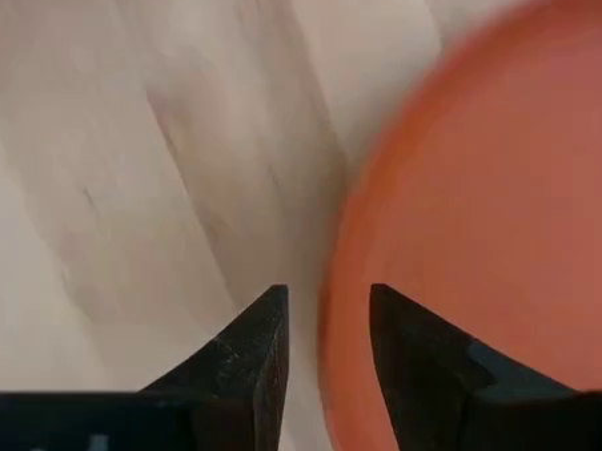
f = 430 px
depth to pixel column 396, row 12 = 13.2 centimetres
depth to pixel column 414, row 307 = 9.1 centimetres
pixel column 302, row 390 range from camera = 14.1 centimetres
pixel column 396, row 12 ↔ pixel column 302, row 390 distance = 12.3 centimetres
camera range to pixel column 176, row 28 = 12.5 centimetres
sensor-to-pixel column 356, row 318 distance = 13.7 centimetres
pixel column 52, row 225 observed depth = 12.6 centimetres
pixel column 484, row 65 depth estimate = 13.3 centimetres
